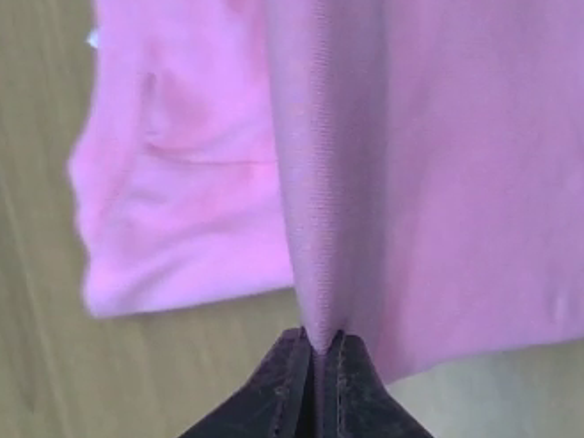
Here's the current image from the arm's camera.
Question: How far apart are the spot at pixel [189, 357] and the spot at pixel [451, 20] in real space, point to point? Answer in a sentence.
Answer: The vector from the spot at pixel [189, 357] to the spot at pixel [451, 20] has a length of 17.9 centimeters.

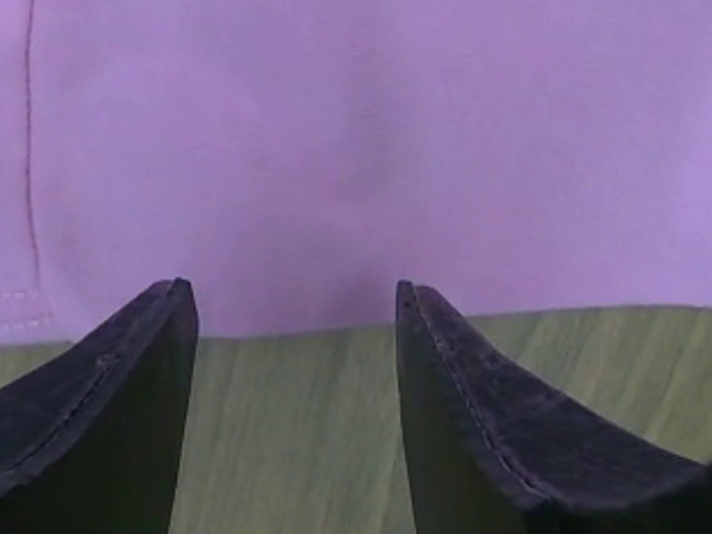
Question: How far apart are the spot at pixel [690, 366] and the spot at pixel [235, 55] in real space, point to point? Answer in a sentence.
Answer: The vector from the spot at pixel [690, 366] to the spot at pixel [235, 55] has a length of 11.4 centimeters.

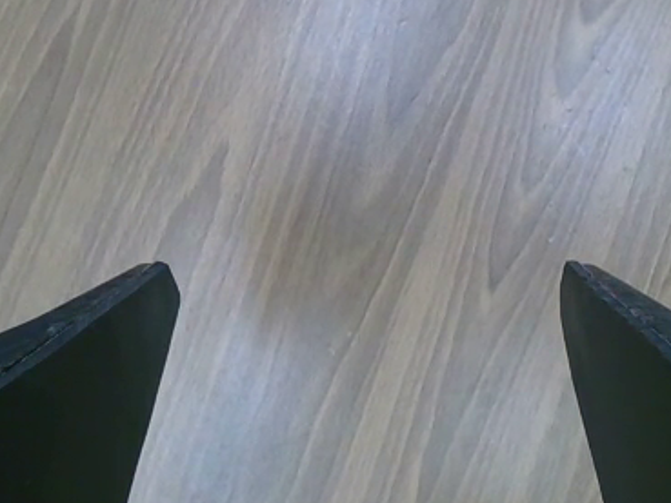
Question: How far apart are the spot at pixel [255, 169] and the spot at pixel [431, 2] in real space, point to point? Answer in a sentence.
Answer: The vector from the spot at pixel [255, 169] to the spot at pixel [431, 2] has a length of 10.6 centimeters.

